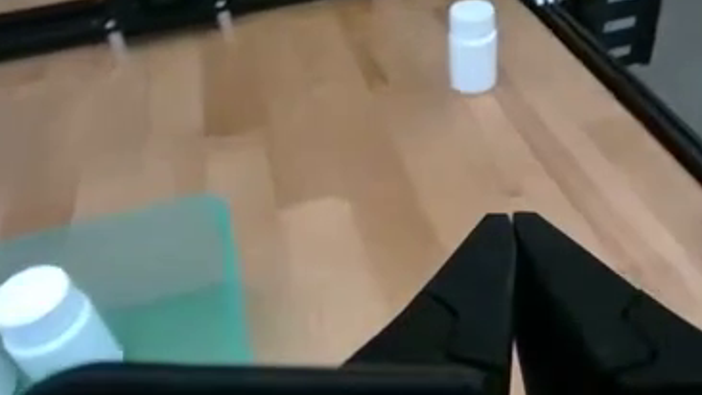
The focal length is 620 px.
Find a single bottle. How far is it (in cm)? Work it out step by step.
Position in the image: (472, 46)
Edge pixels: (447, 46), (497, 46)
Size in the image = 497 - 447 = 50 px
Actual size: about 4.0 cm
Depth = focal length * actual size / size in the image = 620 * 4.0 / 50 = 49.6 cm
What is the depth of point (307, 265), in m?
0.39
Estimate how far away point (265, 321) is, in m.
0.36
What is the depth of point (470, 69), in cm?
51.1
